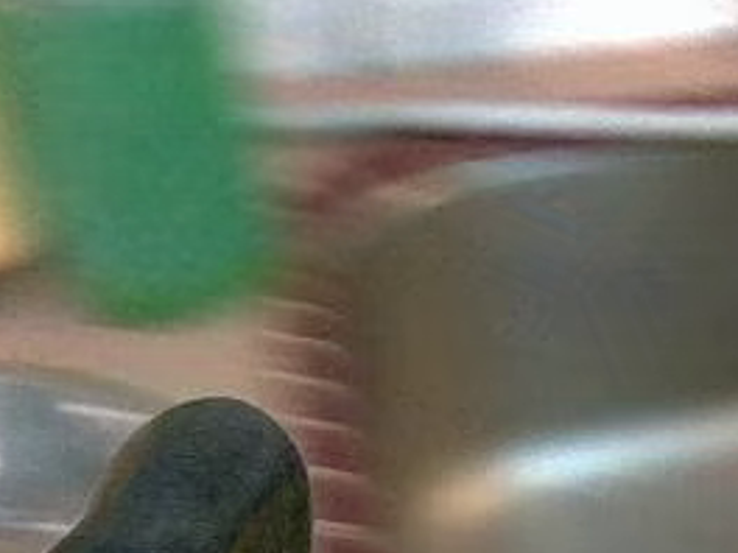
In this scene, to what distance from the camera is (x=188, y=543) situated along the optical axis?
0.079 metres

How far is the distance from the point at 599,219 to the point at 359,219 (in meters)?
0.093

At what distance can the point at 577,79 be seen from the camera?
1.446 ft

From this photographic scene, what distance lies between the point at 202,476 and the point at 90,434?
0.448 feet

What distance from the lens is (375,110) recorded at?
1.339 feet

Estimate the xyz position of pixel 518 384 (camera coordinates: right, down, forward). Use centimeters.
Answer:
(5.6, 4.1, 42.9)

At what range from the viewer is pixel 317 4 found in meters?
0.453

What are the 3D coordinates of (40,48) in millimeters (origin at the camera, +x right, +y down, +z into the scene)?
(-70, -49, 272)

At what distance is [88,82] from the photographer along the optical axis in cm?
27.4

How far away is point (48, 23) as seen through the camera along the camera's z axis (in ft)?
0.881

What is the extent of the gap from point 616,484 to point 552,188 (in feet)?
0.415

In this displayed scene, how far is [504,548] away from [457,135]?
0.153m

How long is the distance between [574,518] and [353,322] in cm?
15.3

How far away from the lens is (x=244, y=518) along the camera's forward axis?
8.6cm

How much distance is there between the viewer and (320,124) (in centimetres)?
40.9

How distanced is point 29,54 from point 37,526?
11.0 centimetres

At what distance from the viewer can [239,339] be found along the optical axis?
301 millimetres

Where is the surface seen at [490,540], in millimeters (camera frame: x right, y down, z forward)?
(44, 99, 416)
